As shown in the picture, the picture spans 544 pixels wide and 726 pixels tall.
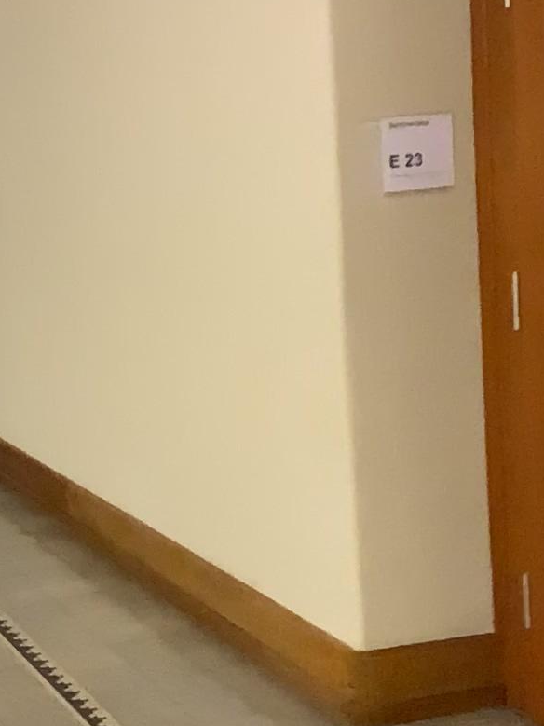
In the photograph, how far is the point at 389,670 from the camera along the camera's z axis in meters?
4.30

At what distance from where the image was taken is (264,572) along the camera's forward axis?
15.6 ft

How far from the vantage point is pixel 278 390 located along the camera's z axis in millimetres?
4498

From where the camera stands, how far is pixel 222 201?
469 centimetres

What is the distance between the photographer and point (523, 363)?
13.4 feet

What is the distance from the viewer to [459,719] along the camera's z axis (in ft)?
14.1

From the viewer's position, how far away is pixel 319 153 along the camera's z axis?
4069mm

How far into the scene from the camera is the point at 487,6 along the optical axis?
405cm

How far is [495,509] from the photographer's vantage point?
4.32m
